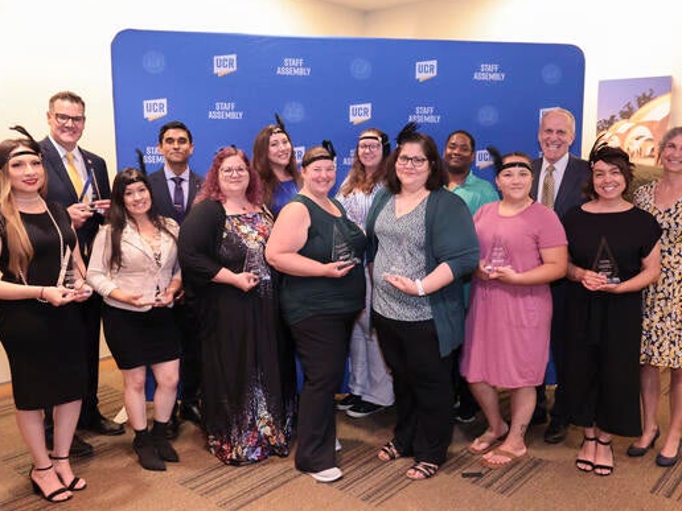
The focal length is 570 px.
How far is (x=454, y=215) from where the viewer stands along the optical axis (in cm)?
267

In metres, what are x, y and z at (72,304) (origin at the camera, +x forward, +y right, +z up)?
(2.70, -1.25, -0.23)

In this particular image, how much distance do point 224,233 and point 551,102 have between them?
8.81 feet

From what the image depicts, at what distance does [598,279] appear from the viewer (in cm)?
273

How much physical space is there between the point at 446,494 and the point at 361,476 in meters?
0.45

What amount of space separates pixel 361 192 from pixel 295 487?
1697mm

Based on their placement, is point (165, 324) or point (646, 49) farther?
point (646, 49)

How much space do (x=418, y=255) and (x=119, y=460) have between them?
6.58ft

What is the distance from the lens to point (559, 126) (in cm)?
339

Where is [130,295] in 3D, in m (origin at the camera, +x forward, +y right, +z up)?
(2.77, -1.01, -0.19)

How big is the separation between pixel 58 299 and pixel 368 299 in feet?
5.90

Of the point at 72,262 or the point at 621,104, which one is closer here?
the point at 72,262

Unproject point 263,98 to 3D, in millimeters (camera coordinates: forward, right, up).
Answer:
(3923, -526, 1071)

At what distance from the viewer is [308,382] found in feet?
9.46

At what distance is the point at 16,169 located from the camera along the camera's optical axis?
2.50 metres

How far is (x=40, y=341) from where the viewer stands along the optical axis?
2583 millimetres

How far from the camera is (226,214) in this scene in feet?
9.45

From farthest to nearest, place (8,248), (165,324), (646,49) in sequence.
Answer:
(646,49) → (165,324) → (8,248)

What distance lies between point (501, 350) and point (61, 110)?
2.67 metres

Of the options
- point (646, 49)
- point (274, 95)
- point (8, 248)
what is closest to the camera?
point (8, 248)

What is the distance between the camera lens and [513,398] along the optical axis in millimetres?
3088

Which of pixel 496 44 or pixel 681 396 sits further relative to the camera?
pixel 496 44

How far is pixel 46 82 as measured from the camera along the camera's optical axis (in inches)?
171
